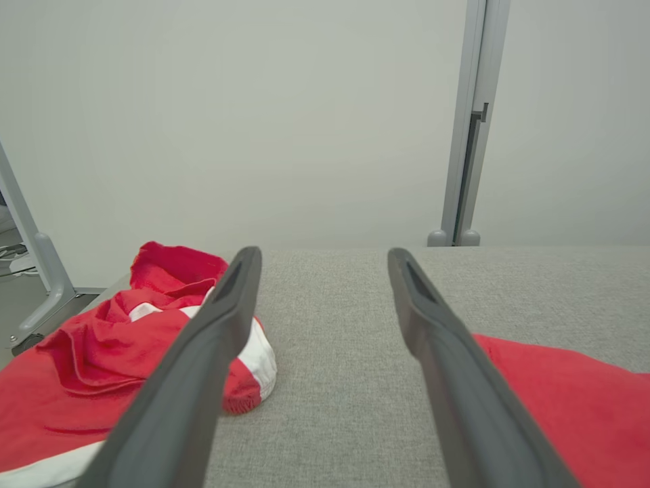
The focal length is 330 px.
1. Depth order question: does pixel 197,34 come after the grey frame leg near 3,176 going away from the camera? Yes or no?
no
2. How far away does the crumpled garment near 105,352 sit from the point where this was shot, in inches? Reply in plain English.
Looking through the camera, the crumpled garment near 105,352 is about 9.2 inches away.
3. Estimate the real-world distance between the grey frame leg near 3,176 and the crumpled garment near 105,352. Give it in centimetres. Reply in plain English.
Measured in 3D, the distance from the grey frame leg near 3,176 to the crumpled garment near 105,352 is 83.1 centimetres.
